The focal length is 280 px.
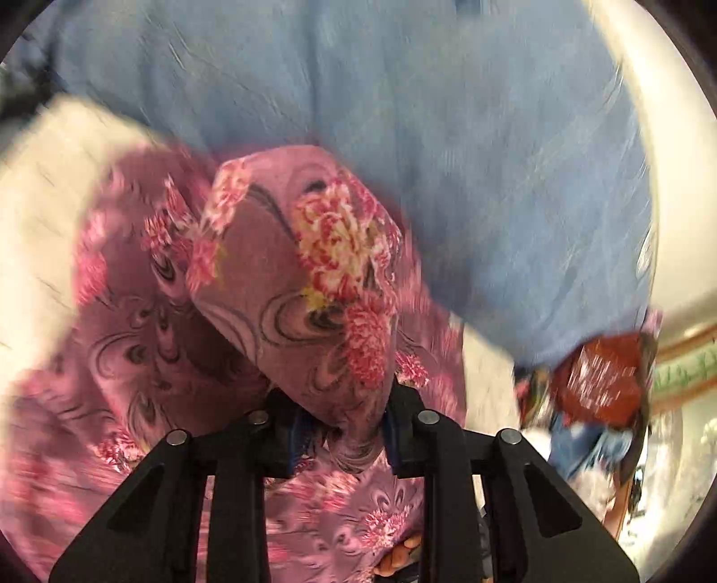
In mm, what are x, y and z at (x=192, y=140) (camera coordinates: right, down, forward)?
(-125, -123, 166)

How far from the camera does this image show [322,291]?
0.240ft

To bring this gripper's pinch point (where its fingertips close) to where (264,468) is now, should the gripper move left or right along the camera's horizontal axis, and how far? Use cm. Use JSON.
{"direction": "left", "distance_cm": 2.3}

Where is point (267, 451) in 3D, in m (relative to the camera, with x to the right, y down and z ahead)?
(-0.023, 0.044, 0.065)

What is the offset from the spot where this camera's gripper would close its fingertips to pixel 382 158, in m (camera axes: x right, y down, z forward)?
(0.025, -0.141, 0.066)

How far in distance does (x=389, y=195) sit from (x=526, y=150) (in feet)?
0.45

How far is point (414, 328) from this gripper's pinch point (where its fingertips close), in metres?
0.13

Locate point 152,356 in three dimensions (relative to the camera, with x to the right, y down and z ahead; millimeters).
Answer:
(-116, 36, 128)

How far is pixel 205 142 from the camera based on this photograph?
169 mm

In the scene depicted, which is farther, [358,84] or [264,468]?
[358,84]

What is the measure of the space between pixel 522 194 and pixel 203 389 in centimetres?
30.4

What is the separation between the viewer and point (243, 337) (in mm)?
71

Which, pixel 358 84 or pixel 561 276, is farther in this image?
pixel 561 276

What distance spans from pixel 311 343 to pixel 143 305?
12.7 cm

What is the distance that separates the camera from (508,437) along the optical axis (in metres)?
0.06

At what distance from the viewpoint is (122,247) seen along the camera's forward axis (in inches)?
4.98

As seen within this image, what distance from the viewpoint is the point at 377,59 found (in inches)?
5.36

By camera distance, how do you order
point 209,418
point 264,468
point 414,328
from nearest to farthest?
point 264,468, point 209,418, point 414,328

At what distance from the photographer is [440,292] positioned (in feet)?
1.02

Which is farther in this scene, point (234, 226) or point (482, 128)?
point (482, 128)

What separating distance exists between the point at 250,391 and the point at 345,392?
104 mm

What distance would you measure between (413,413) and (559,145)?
26.3 cm

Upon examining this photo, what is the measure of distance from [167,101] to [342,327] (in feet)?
0.71

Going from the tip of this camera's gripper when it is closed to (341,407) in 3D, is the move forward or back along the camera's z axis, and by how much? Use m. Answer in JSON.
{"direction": "back", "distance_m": 0.048}

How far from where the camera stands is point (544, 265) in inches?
10.88

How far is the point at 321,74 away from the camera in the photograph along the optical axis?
14.4 cm

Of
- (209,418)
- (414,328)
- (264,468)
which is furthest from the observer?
(414,328)
